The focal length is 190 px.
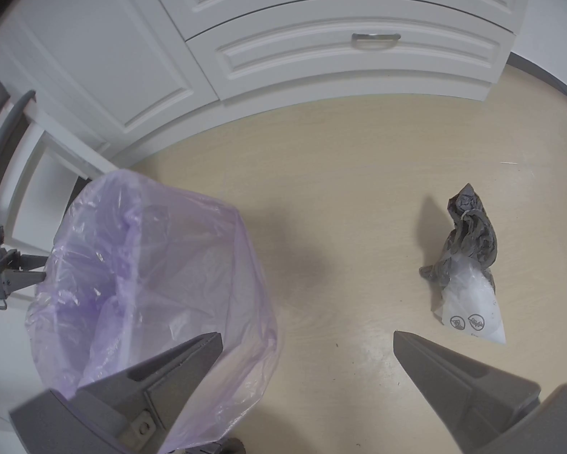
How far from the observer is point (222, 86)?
40.2cm

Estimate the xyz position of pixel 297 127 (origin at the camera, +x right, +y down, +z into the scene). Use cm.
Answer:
(3.0, -24.5, 43.4)

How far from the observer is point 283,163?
401 mm

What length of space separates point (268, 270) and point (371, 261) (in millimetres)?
177

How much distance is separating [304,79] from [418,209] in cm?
40.2

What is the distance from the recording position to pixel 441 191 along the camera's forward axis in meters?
0.280

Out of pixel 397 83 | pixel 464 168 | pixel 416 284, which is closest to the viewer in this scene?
pixel 416 284

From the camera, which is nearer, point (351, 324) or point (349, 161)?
point (351, 324)

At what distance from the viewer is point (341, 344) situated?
0.243 metres

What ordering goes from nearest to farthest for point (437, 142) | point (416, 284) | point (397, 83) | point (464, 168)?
point (416, 284) < point (464, 168) < point (437, 142) < point (397, 83)

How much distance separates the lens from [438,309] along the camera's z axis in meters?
0.205

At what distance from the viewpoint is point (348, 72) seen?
0.368m

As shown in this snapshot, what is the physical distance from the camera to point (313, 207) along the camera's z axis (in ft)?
1.126

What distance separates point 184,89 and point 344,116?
41.3 cm

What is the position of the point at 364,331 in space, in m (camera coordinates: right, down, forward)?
(0.121, 0.159, 0.241)

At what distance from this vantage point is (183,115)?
0.481 meters

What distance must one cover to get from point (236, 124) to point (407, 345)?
0.600 metres

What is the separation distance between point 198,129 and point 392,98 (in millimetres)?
573

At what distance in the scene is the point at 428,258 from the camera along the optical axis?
0.822ft

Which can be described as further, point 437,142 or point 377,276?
point 437,142

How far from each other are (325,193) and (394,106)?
32.5cm

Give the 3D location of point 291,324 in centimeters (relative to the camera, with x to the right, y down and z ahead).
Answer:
(1.1, 15.7, 27.9)
